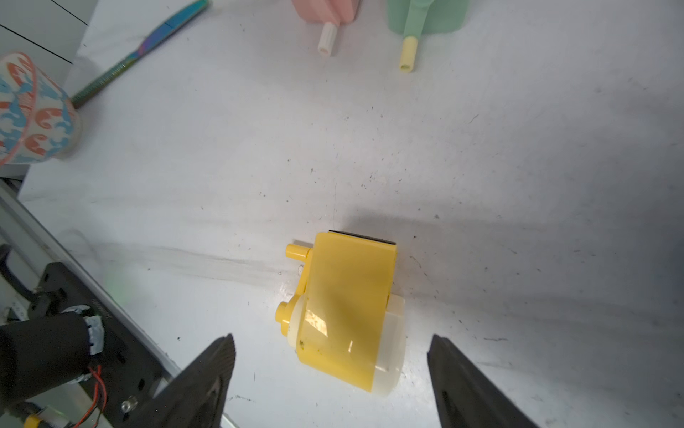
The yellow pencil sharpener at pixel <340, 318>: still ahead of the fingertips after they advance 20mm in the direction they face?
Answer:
Yes.
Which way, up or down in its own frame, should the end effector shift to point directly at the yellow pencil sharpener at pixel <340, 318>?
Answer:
Down.
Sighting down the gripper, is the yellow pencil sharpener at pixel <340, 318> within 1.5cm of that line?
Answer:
No.
